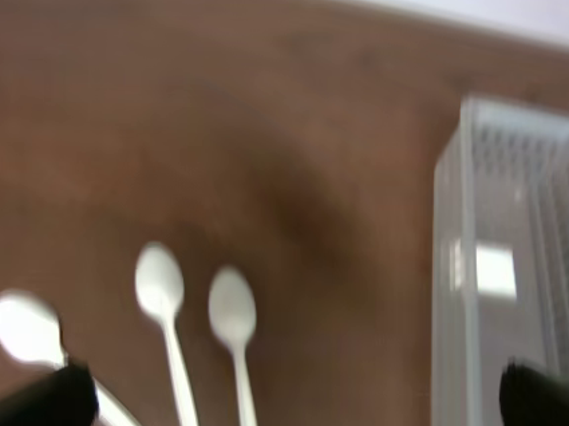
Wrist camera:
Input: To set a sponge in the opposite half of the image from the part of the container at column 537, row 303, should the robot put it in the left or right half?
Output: Left.
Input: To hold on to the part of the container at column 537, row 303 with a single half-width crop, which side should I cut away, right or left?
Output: Left.
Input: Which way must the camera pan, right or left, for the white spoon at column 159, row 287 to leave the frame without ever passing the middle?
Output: Right.
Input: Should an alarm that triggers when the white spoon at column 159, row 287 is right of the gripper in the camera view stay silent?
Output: Yes.
